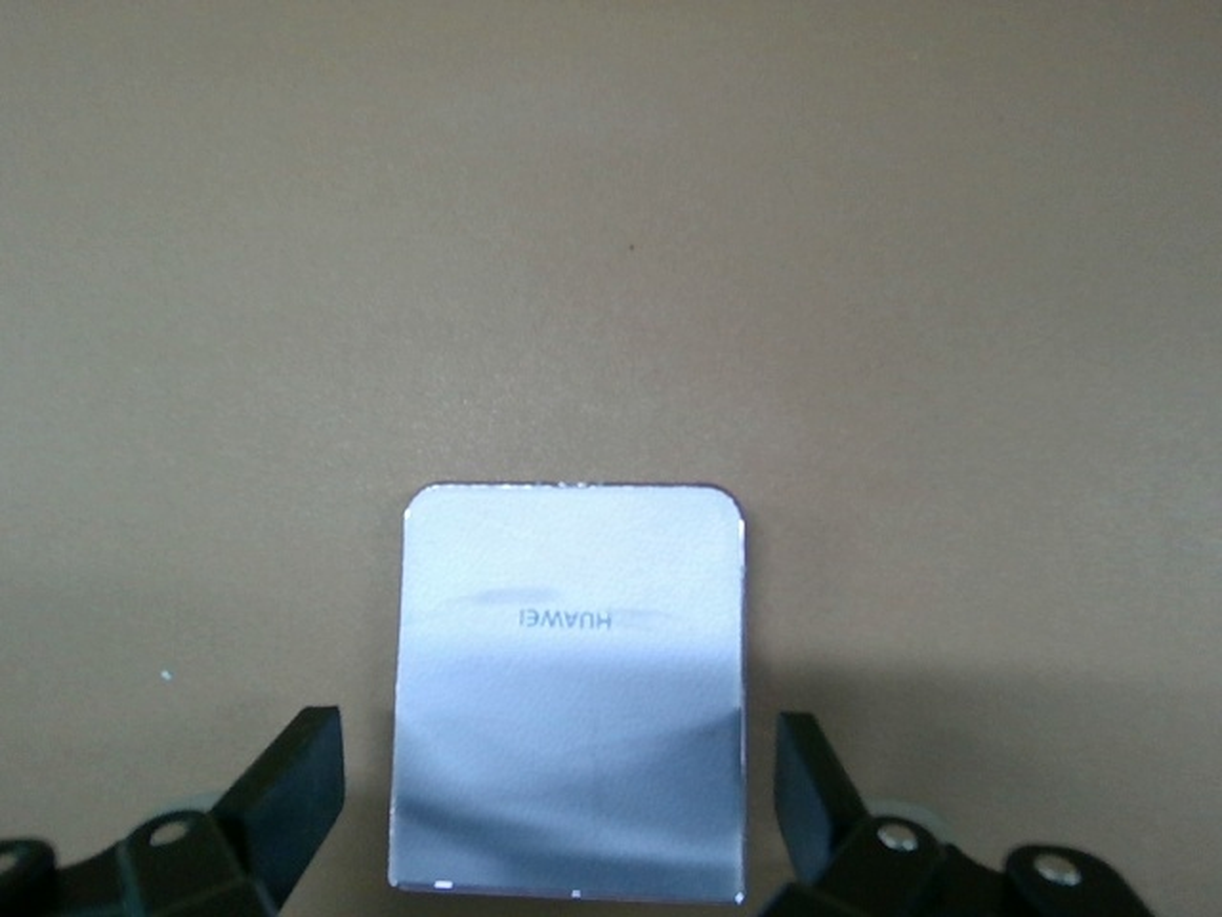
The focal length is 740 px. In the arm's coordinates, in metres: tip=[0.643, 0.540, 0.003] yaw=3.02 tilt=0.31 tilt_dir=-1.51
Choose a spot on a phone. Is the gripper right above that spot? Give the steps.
Phone: pixel (568, 690)
Spot straight below the gripper: (567, 730)
Gap right in the image: about 0.002 m
Gap up in the image: about 0.009 m
Image right, in the arm's axes = (cos(yaw), sin(yaw)) = (cos(3.02), sin(3.02)) = (-0.993, 0.121)
Image up, in the arm's axes = (-sin(yaw), cos(yaw)) = (-0.121, -0.993)
Move = gap right * image right + gap up * image up = 0.002 * (-0.993, 0.121) + 0.009 * (-0.121, -0.993) = (-0.003, -0.009) m
Target = tip + move = (0.643, 0.540) + (-0.003, -0.009) = (0.640, 0.531) m
Distance to move = sqrt((-0.003)^2 + (-0.009)^2) = 0.009 m
Lined up (within 0.02 m)? 0.009 < 0.02, so yes
